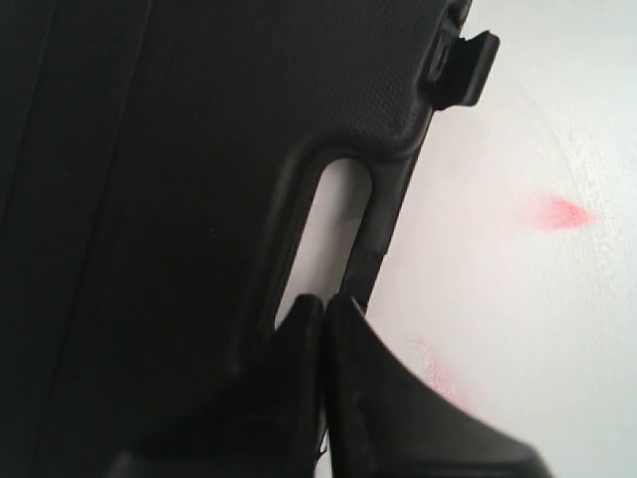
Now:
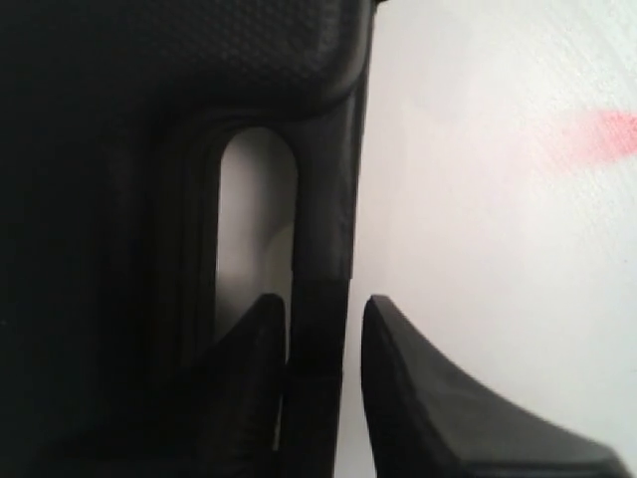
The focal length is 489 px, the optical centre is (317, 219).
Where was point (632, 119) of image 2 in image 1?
[571, 206]
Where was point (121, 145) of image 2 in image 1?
[293, 157]
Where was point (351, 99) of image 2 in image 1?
[409, 159]
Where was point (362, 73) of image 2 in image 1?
[418, 147]
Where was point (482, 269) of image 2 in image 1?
[461, 274]
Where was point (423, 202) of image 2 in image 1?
[435, 225]
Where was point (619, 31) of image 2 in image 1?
[574, 152]
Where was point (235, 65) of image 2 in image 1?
[360, 132]
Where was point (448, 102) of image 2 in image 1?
[464, 169]
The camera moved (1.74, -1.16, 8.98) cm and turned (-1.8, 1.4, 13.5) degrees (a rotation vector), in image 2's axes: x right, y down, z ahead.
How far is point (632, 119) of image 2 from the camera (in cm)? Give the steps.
Same point in image 1: (571, 206)
Lens distortion: small
Corrected for the turn = (571, 206) rotated by (1.8, -1.4, -13.5) degrees = (545, 134)
Parallax in x = 545 - 632 = -87 px
Pixels from centre = 545 - 317 = 228 px
Depth = (focal length · move right - pixels from centre · move ahead) / parallax = (489 · 1.74 - 228 · 8.98) / (-87) = (850.86 - 2047.44) / (-87) = -1196.58 / (-87) = 13.8 cm
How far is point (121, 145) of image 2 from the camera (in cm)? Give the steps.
Same point in image 1: (293, 157)
Lens distortion: small
Corrected for the turn = (293, 157) rotated by (1.8, -1.4, -13.5) degrees = (265, 150)
Parallax in x = 265 - 121 = 144 px
Pixels from centre = 265 - 317 = -52 px
Depth = (focal length · move right - pixels from centre · move ahead) / parallax = (489 · 1.74 - (-52) · 8.98) / 144 = (850.86 - (-466.96)) / 144 = 1317.82 / 144 = 9.2 cm
